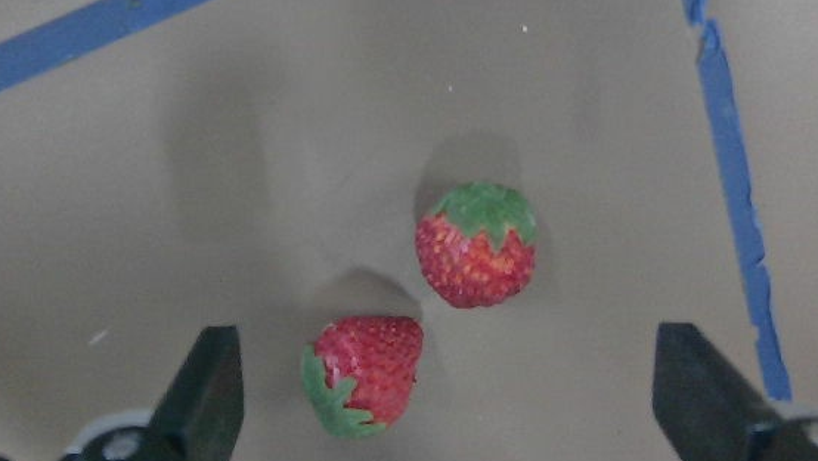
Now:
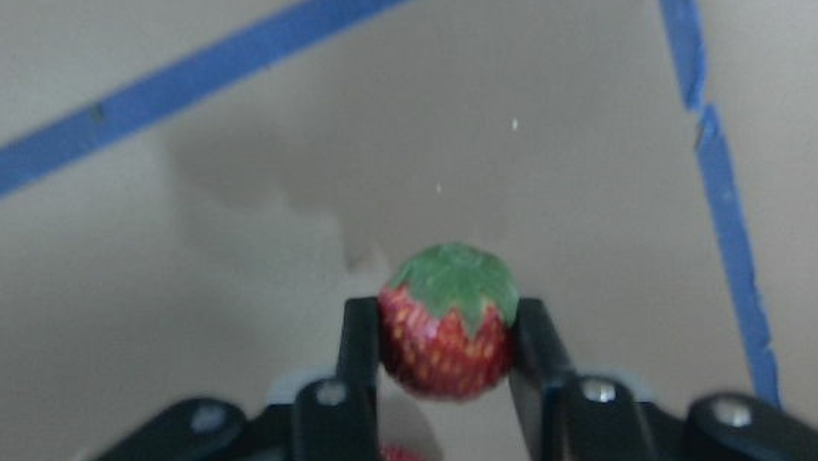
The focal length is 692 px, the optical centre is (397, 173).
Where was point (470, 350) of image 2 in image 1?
[495, 263]
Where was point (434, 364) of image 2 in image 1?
[466, 273]
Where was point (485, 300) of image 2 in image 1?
[507, 225]
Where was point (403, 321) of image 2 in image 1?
[441, 240]
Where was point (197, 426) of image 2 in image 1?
on the gripper
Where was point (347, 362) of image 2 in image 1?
on the gripper
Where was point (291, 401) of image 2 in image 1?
on the gripper
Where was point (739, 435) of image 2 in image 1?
on the gripper
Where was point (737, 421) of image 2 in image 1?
on the gripper
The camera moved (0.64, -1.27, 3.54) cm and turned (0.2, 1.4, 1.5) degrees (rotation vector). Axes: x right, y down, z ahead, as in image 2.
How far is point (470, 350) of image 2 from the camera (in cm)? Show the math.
In image 1: (495, 263)
Lens distortion: small
Corrected for the turn = (495, 263) rotated by (-0.2, -1.4, -1.5) degrees = (480, 263)
Shift in y = 263 - 350 = -87 px
Pixels from centre = 263 - 173 = 90 px
Depth = (focal length · move down - pixels from centre · move ahead) / shift = (692 · (-1.27) - 90 · 3.54) / (-87) = (-878.84 - 318.6) / (-87) = -1197.44 / (-87) = 13.8 cm
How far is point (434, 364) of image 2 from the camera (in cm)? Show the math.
In image 1: (466, 273)
Lens distortion: small
Corrected for the turn = (466, 273) rotated by (-0.2, -1.4, -1.5) degrees = (452, 274)
Shift in y = 274 - 364 = -90 px
Pixels from centre = 274 - 173 = 101 px
Depth = (focal length · move down - pixels from centre · move ahead) / shift = (692 · (-1.27) - 101 · 3.54) / (-90) = (-878.84 - 357.54) / (-90) = -1236.38 / (-90) = 13.7 cm
